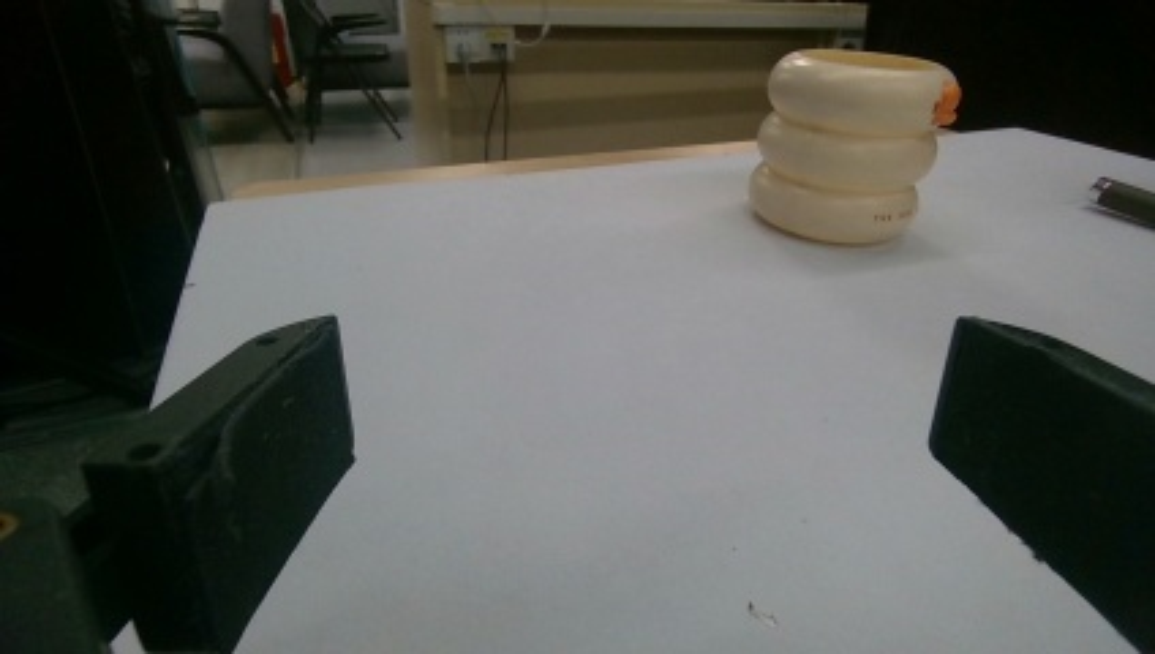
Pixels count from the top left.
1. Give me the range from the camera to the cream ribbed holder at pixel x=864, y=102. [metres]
0.313 metres
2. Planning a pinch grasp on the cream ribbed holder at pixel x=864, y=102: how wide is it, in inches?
3.9 inches
